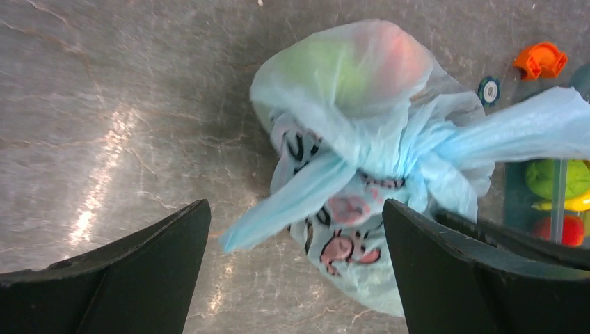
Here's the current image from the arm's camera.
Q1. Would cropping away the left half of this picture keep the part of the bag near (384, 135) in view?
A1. Yes

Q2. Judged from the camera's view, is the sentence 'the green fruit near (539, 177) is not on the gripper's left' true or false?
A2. True

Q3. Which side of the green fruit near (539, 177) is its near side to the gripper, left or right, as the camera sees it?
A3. Left

